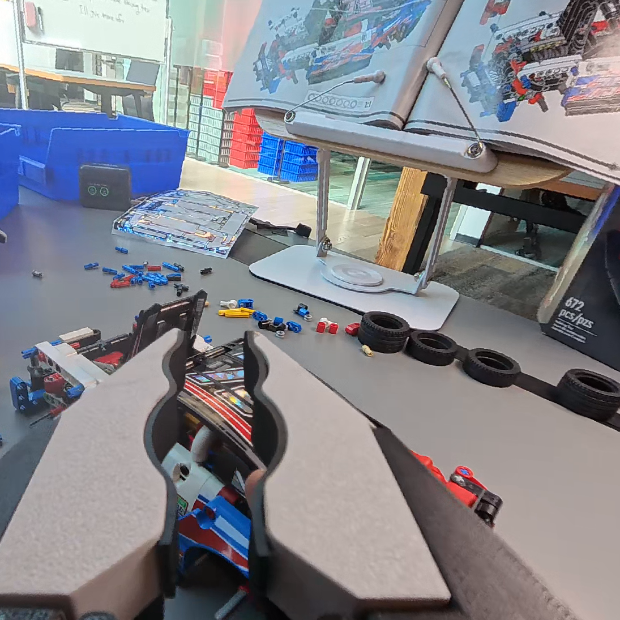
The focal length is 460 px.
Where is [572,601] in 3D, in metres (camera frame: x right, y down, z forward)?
(0.122, 0.143, 0.231)

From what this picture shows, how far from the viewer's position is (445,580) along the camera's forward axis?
0.065 m

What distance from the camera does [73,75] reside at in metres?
2.982

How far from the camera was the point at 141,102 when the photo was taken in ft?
12.495

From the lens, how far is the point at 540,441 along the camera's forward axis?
355 millimetres

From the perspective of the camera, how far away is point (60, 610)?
0.051 m

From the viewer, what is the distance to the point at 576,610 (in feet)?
0.741

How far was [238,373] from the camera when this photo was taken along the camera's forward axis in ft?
0.722

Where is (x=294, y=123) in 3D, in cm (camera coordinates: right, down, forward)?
(-2.8, -18.6, 51.3)

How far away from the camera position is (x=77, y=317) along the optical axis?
371 millimetres

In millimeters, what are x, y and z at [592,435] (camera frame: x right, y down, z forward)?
(200, 99, 378)

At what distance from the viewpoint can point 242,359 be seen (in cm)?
23.3
